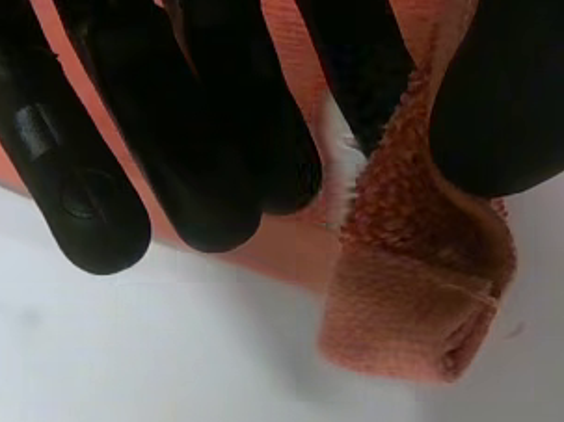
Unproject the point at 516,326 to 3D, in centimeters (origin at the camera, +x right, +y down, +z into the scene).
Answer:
(5.1, 2.5, 15.5)

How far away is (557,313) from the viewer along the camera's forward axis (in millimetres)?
153

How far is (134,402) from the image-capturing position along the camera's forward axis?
204 mm

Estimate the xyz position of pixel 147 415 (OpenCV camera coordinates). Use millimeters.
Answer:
(-37, 57, 201)

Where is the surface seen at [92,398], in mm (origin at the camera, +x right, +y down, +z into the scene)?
(-56, 55, 212)

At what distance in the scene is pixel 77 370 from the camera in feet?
0.717

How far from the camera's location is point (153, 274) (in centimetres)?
21.6

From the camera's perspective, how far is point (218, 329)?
19.9 cm

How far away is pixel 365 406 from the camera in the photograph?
0.168m

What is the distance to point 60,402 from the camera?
8.59 inches

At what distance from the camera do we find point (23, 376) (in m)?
0.230

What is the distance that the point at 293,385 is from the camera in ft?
0.599

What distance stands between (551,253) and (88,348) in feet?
0.448
